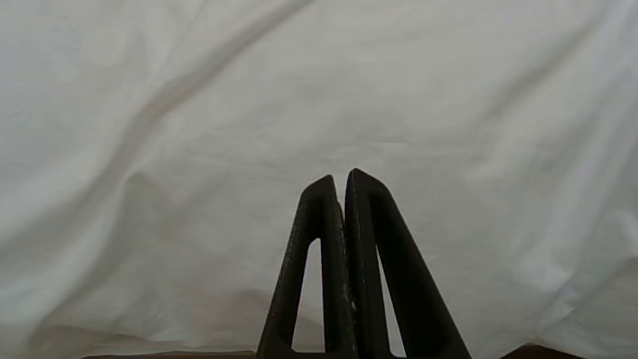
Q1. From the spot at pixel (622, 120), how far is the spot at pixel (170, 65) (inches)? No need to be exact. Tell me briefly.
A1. Around 10 inches.

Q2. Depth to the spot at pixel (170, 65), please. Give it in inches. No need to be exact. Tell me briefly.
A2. Estimated at 11 inches.

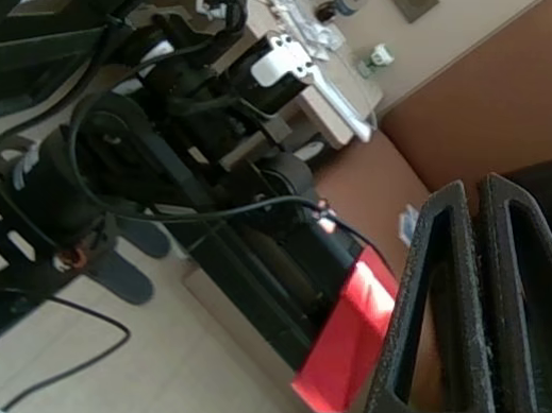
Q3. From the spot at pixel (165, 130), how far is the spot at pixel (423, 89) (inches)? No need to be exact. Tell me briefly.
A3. Around 48 inches.

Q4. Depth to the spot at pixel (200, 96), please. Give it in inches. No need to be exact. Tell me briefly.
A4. Estimated at 24 inches.

